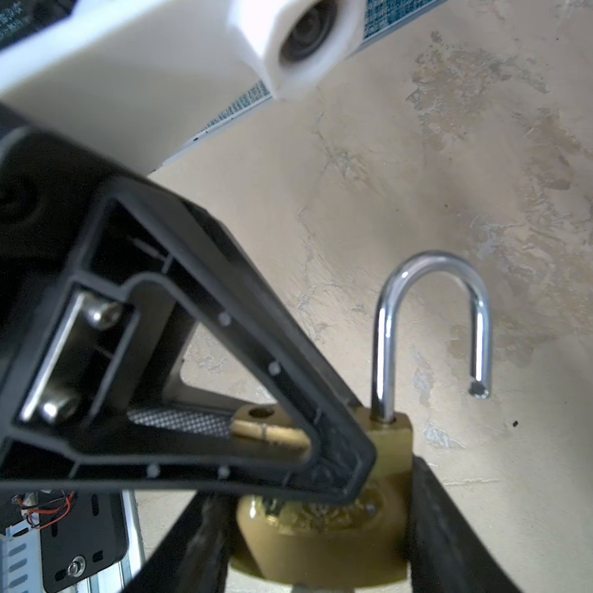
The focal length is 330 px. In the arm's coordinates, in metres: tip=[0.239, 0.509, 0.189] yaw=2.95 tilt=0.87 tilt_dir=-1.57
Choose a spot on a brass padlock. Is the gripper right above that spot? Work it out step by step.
Brass padlock: pixel (327, 539)
Where the gripper would land: (315, 483)
Offset right in the picture ≈ 0.005 m
Offset up in the picture ≈ -0.010 m
Picture right, in the arm's axes = (cos(yaw), sin(yaw)) = (cos(2.95), sin(2.95)) = (-0.982, 0.190)
Picture up, in the arm's axes = (-sin(yaw), cos(yaw)) = (-0.190, -0.982)
Move = offset right × picture right + offset up × picture up = 0.005 × (-0.982, 0.190) + (-0.010) × (-0.190, -0.982) = (-0.003, 0.011) m
Target = tip + move = (0.239, 0.509) + (-0.003, 0.011) = (0.236, 0.520) m
Distance to move = √((-0.003)² + 0.011²) = 0.011 m
Lined up (within 0.02 m)? 0.011 < 0.02, so yes
